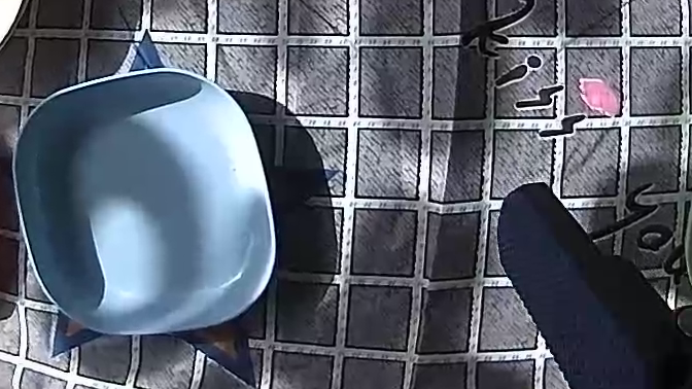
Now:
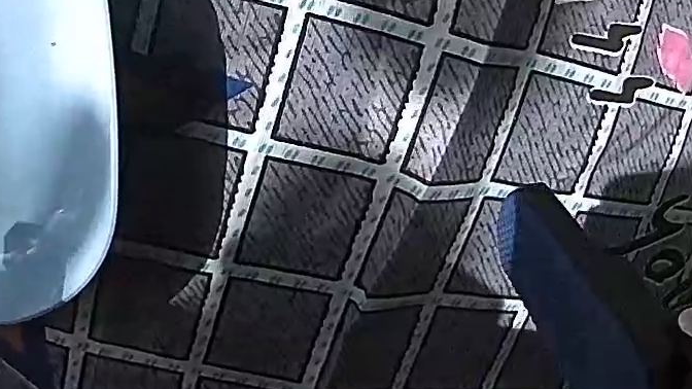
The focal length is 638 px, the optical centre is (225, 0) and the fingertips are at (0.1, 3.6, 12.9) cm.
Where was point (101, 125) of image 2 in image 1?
[263, 207]
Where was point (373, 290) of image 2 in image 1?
[432, 277]
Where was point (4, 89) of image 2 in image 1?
[212, 198]
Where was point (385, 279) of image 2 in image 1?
[436, 268]
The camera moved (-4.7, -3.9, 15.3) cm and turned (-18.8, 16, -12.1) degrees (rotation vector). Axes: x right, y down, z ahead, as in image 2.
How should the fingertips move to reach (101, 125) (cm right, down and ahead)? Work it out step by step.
Same point in image 1: (263, 207)
Lens distortion: too large to triangulate
Depth ~ 15.0 cm
Right of the camera = (x - centre x) * depth / focal length = (101 - 225) * 15.0 / 638 = -2.9 cm
Down from the camera = (y - centre y) * depth / focal length = (125 - 0) * 15.0 / 638 = 2.9 cm
From the fingertips = (right, down, depth) - fingertips = (-2.9, 2.9, 15.0) - (0.1, 3.6, 12.9) = (-3.0, -0.7, 2.1) cm
Between the fingers? no
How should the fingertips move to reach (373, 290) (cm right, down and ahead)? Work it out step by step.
Same point in image 1: (432, 277)
Lens distortion: too large to triangulate
Depth ~ 17.3 cm
Right of the camera ~ 4.4 cm
Down from the camera ~ 8.7 cm
From the fingertips = (right, down, depth) - fingertips = (4.4, 8.7, 17.3) - (0.1, 3.6, 12.9) = (4.3, 5.1, 4.4) cm
Between the fingers? no
